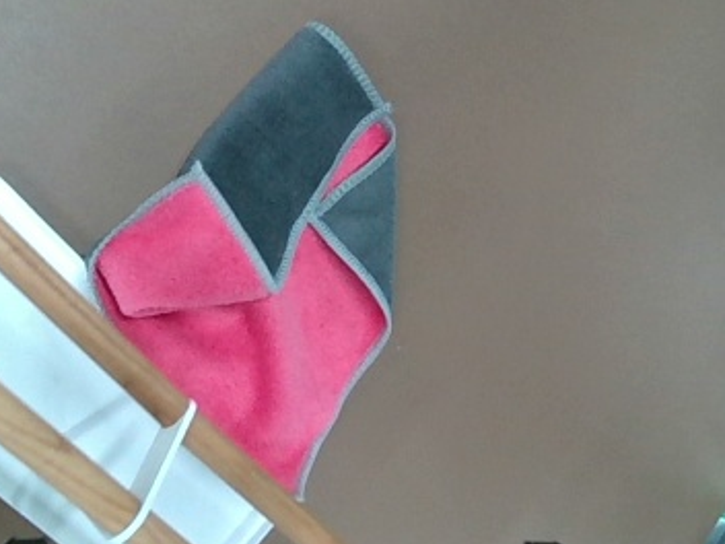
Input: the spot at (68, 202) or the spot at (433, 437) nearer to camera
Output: That's the spot at (68, 202).
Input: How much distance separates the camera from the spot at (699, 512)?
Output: It's about 25.4 inches away.
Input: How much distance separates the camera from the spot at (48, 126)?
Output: About 14.9 inches.
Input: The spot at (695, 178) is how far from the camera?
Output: The spot at (695, 178) sits about 24.6 inches away.
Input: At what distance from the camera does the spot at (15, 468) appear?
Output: 14.3 inches from the camera.
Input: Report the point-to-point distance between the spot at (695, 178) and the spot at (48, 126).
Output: I'd say 18.8 inches.
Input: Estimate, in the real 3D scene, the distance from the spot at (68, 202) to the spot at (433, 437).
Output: About 10.4 inches.
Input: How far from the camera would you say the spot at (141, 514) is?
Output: The spot at (141, 514) sits about 11.0 inches away.
